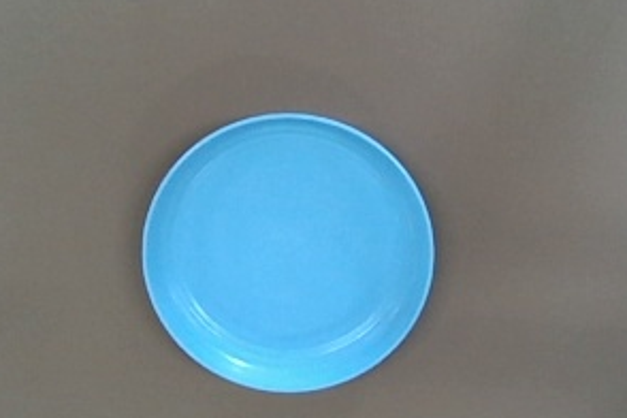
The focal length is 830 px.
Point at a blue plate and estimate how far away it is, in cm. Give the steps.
Pixel: (288, 235)
Endpoints: (188, 152), (389, 353)
Size in the image = √((389 − 188)² + (353 − 152)²) = 284 px
True size ≈ 19.9 cm
Distance = focal length × true size / size in the image = 830 × 19.9 / 284 = 58.2 cm
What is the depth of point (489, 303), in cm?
59.3
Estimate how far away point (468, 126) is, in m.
0.565
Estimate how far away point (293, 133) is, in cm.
56.0
